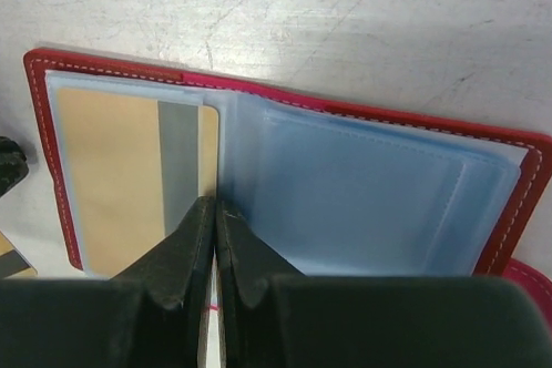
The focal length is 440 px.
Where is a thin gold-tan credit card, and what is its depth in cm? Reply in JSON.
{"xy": [140, 155], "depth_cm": 14.9}
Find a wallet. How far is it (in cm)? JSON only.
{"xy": [351, 188], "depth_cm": 12.8}
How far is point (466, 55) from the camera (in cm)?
10.4
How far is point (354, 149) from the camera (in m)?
0.122
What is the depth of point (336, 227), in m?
0.136
